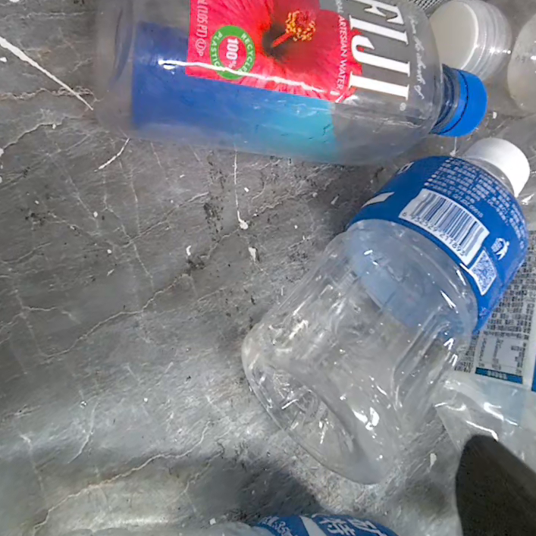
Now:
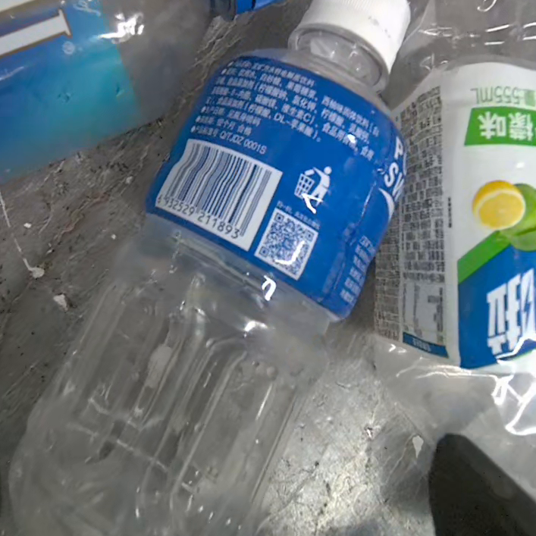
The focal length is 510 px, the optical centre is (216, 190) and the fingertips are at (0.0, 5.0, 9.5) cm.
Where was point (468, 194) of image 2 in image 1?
out of view
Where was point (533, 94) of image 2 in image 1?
out of view
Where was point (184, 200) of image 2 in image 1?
[428, 221]
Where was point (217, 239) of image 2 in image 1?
[450, 252]
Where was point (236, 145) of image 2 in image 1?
[464, 205]
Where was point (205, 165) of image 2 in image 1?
[442, 207]
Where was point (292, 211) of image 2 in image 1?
[489, 256]
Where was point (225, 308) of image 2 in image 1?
[441, 295]
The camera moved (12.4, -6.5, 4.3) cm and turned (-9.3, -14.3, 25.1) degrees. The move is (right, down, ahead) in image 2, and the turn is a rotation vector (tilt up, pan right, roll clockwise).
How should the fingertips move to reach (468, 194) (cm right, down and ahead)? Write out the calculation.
Match in image 1: out of view, so can't triangulate
Depth ≈ 12.6 cm
Right of the camera = (x - centre x) × depth / focal length = (468 - 216) × 12.6 / 510 = 6.2 cm
Down from the camera = (y - centre y) × depth / focal length = (194 - 190) × 12.6 / 510 = 0.1 cm
From the fingertips = (right, down, depth) - fingertips = (6.2, 0.1, 12.6) - (0.0, 5.0, 9.5) = (6.2, -4.9, 3.1) cm
Between the fingers? no
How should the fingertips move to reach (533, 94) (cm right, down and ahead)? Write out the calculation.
Match in image 1: out of view, so can't triangulate
Depth ≈ 12.8 cm
Right of the camera ≈ 8.0 cm
Down from the camera ≈ -2.2 cm
From the fingertips = (right, down, depth) - fingertips = (8.0, -2.2, 12.8) - (0.0, 5.0, 9.5) = (8.0, -7.2, 3.3) cm
Between the fingers? no
